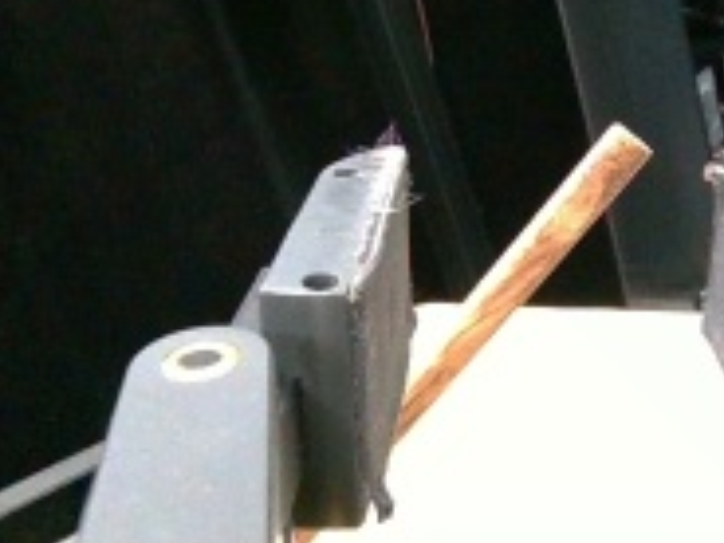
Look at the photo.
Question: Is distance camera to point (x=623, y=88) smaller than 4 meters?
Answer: yes

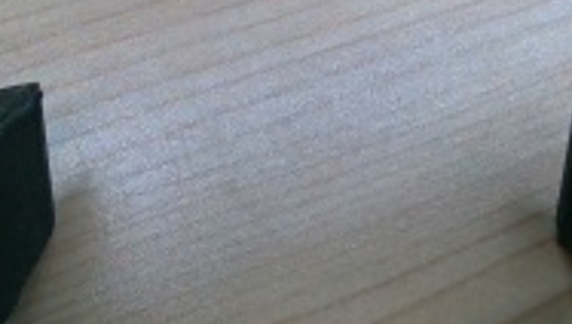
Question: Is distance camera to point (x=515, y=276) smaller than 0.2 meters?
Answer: yes

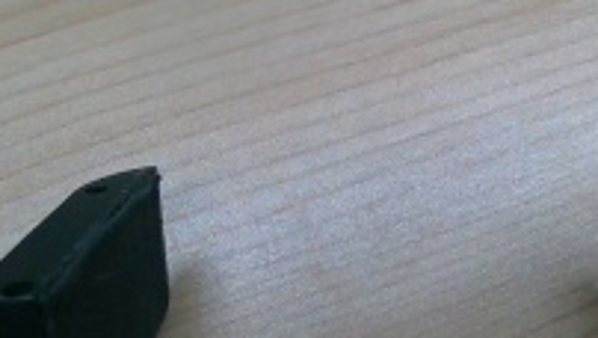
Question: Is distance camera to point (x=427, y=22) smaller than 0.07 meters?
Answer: no

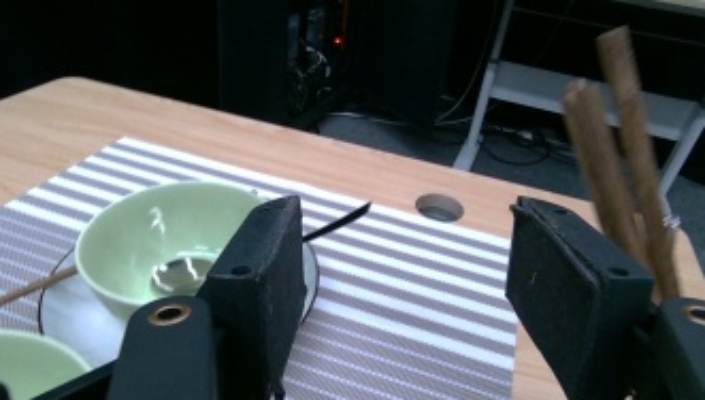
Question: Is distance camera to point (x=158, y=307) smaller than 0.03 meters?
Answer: no

